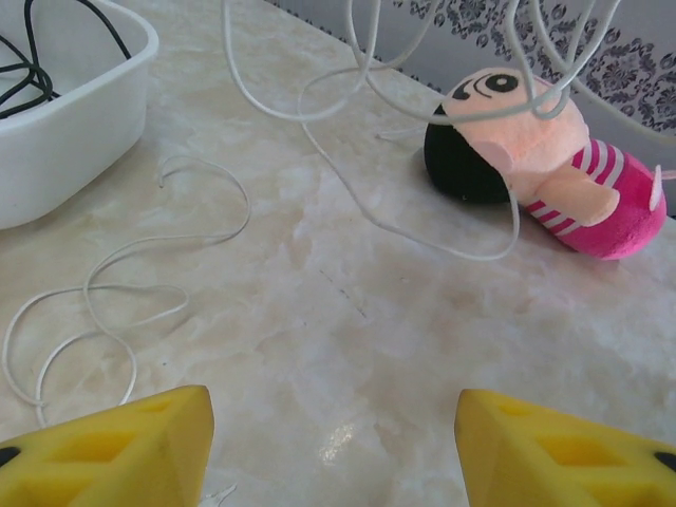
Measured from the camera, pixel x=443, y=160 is 30 cm away.
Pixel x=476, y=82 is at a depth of 28 cm.
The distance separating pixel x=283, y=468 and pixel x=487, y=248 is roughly 20 cm.
